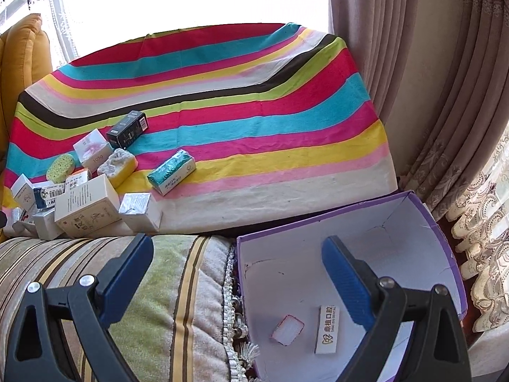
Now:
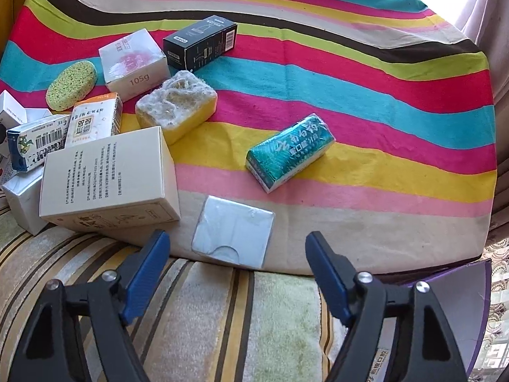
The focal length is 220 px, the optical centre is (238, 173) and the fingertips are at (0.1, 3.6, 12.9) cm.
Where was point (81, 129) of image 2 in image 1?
[72, 187]
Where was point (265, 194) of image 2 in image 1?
[162, 196]
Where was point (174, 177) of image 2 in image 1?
[117, 196]
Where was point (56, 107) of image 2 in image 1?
[54, 181]
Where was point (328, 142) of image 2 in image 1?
[188, 161]
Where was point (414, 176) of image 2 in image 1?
[275, 160]
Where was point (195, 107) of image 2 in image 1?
[124, 164]
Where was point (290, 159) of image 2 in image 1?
[166, 174]
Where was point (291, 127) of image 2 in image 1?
[168, 160]
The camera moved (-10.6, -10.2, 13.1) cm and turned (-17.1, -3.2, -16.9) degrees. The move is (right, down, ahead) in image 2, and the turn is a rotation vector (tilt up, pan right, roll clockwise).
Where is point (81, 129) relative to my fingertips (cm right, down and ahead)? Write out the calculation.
In image 1: (72, 187)
Lens distortion: too large to triangulate
Depth by eye: about 15.1 cm
Right of the camera: about -13.5 cm
Down from the camera: about -3.7 cm
Offset = (right, down, depth) - fingertips = (-13.5, -3.7, 15.1) - (0.1, 3.6, 12.9) = (-13.6, -7.3, 2.2) cm
Between the fingers? no
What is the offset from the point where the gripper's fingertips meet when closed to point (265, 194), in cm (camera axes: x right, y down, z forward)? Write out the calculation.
In image 1: (162, 196)
Lens distortion: too large to triangulate
Depth by eye: about 16.9 cm
Right of the camera = (x - centre x) * depth / focal length = (265 - 238) * 16.9 / 220 = 2.1 cm
Down from the camera = (y - centre y) * depth / focal length = (194 - 173) * 16.9 / 220 = 1.6 cm
Offset = (right, down, depth) - fingertips = (2.1, 1.6, 16.9) - (0.1, 3.6, 12.9) = (2.0, -2.0, 4.0) cm
Between the fingers? no
